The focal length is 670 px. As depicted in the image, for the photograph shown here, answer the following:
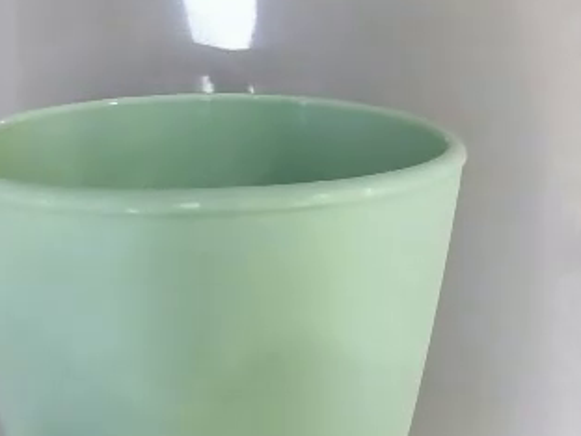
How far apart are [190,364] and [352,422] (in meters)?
0.029

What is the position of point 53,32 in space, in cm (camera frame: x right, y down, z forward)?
(-6.3, -5.1, 17.2)

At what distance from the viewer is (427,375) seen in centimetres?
19.0

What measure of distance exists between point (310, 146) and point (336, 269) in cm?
4.4

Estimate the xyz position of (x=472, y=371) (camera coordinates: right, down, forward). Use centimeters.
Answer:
(5.4, 4.4, 19.1)

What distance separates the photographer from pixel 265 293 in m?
0.077

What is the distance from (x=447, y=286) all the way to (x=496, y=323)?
1.9cm

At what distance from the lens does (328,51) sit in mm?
179

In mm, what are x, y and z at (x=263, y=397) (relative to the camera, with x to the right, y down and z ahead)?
(-3, 23, 84)

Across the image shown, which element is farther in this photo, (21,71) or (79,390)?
(21,71)

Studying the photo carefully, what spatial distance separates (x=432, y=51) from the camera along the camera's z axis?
0.181 metres

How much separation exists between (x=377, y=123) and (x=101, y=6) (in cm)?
9.7

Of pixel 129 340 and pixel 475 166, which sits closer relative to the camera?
pixel 129 340

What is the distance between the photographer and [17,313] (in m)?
0.079

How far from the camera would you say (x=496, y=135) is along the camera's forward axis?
0.185 m

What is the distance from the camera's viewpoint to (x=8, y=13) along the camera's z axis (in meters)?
0.170

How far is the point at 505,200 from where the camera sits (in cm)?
18.7

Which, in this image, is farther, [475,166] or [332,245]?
[475,166]

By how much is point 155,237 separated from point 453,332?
0.137m

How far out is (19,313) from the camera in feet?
0.260
